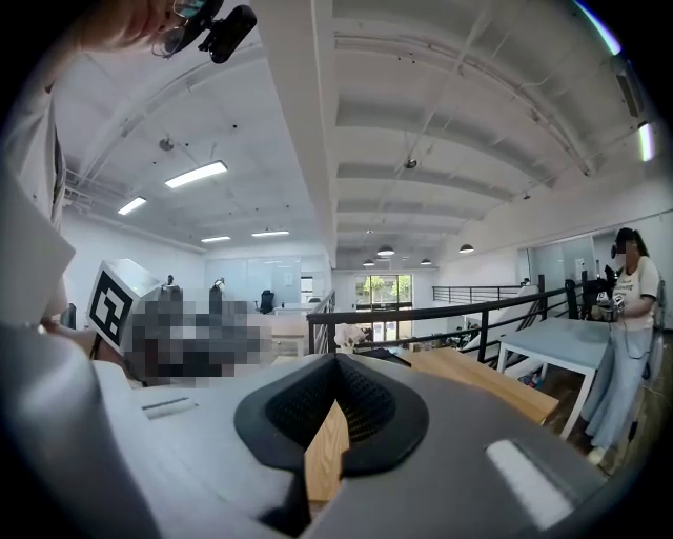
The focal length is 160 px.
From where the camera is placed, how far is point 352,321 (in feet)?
3.66

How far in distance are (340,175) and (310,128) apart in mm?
2858

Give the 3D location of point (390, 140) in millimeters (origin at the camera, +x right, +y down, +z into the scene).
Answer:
(1000, -2451, 2357)

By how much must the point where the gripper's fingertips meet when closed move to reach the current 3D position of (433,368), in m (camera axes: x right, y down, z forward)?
(0.543, 0.478, 0.610)

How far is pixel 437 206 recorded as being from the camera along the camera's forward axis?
4.68 m

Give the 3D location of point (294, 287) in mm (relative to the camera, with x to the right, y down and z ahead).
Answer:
(-1528, 557, 5685)

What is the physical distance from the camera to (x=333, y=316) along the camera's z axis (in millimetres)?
1122

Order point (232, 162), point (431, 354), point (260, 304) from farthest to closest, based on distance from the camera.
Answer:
1. point (260, 304)
2. point (232, 162)
3. point (431, 354)

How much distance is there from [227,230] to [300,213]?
3.22 meters

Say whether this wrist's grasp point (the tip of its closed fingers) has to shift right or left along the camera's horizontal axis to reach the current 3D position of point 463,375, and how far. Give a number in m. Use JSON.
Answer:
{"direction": "right", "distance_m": 0.647}

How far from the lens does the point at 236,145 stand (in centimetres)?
214.8

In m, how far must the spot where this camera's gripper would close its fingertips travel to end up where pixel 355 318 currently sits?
1.06

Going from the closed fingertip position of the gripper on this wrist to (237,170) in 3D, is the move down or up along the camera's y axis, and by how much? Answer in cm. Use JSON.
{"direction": "up", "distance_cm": 230.9}

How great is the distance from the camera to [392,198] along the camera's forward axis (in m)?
4.41

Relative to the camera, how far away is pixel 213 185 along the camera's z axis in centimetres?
312.5

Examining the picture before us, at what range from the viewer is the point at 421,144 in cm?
226.3

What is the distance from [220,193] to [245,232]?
2361 millimetres

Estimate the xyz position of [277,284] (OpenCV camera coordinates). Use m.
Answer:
(-2.208, 0.446, 5.661)

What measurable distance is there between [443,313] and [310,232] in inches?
213.13

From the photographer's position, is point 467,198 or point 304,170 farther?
point 467,198

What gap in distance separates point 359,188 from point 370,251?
3415 millimetres

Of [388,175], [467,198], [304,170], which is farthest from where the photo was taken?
[467,198]

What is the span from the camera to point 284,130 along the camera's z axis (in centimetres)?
203.4

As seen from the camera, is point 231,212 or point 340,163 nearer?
point 340,163

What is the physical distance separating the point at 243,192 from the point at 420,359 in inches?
195.56

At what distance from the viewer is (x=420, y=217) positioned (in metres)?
5.36

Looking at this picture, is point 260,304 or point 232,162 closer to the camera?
point 232,162
